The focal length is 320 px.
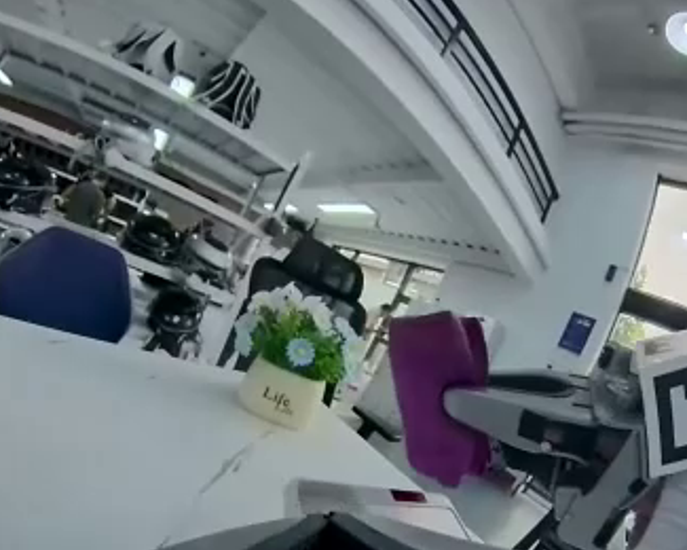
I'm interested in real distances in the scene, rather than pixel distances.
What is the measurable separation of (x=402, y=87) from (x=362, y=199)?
8.577 feet

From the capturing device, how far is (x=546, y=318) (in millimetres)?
3416

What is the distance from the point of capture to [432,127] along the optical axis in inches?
89.64

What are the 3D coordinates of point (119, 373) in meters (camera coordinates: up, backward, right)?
(-0.114, -0.344, -0.289)

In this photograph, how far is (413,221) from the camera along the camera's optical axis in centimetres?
466.4

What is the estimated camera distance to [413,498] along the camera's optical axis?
0.703 feet

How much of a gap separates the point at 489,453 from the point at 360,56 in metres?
2.206

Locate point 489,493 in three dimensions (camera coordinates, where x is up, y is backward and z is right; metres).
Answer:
(-1.973, -2.402, 1.419)

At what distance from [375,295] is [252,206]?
3.416m

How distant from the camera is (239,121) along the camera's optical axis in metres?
1.745

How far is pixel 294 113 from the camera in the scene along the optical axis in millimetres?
3239

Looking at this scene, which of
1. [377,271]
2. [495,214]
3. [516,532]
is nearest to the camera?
[516,532]

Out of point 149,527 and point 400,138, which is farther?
point 400,138

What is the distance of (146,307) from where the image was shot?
1.786 meters

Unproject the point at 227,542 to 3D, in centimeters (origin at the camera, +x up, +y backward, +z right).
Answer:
(-7.0, -6.3, -3.1)

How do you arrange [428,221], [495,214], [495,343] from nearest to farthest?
1. [495,214]
2. [495,343]
3. [428,221]

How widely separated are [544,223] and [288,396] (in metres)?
4.493

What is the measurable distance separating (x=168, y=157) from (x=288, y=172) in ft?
16.321

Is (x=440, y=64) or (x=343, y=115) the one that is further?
(x=343, y=115)

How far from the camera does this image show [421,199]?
3892 millimetres

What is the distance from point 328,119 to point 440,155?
4.203 feet

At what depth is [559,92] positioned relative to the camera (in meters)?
3.700
